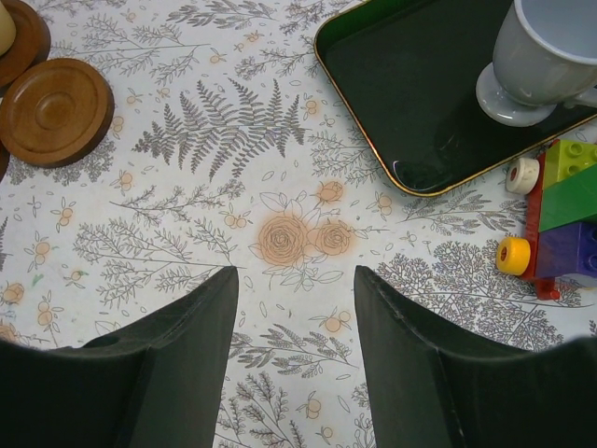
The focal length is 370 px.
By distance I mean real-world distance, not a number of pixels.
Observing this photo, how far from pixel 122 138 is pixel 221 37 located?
135mm

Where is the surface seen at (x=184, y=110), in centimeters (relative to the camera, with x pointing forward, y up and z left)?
(33.6, 10.8, 10.6)

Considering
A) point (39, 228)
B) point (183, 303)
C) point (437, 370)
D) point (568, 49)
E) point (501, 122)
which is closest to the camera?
point (437, 370)

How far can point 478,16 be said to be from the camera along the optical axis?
12.83 inches

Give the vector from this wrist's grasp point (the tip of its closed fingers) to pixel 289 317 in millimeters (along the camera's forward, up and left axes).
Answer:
(135, -50, 6)

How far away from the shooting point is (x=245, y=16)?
0.354 metres

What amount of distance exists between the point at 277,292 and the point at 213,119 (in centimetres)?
16.7

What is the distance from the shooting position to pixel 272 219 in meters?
0.304

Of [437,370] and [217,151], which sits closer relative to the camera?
[437,370]

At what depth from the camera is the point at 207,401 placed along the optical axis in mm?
100

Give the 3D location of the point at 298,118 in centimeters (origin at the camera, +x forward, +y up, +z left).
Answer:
(32.3, 9.7, 0.1)

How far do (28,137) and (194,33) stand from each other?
0.184 meters

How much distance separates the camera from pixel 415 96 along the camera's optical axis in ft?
1.029

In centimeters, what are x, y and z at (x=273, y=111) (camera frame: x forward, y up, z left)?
(32.7, 10.4, 2.2)

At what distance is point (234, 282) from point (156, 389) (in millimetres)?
75

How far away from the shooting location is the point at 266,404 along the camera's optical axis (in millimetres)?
272

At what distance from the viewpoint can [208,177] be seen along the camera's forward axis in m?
0.318

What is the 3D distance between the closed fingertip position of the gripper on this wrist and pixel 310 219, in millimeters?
154

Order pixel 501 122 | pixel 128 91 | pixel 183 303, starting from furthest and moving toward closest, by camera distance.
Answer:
pixel 128 91 → pixel 501 122 → pixel 183 303

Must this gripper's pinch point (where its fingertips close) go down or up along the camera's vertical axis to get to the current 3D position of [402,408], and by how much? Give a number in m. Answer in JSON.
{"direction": "down", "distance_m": 0.021}

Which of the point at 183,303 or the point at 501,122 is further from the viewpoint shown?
the point at 501,122

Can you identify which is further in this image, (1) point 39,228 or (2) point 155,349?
(1) point 39,228

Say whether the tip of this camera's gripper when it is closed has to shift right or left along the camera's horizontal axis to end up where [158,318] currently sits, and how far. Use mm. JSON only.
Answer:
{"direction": "left", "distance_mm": 34}

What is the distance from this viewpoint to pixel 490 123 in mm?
301

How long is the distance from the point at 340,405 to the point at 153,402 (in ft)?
0.763

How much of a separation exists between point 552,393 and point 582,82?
0.253 m

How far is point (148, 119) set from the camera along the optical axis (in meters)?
0.338
